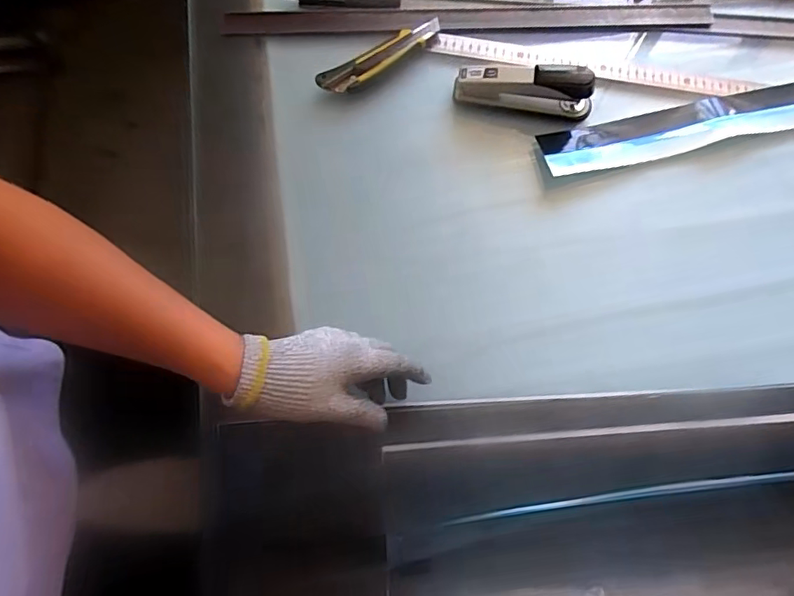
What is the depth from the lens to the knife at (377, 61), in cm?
60.6
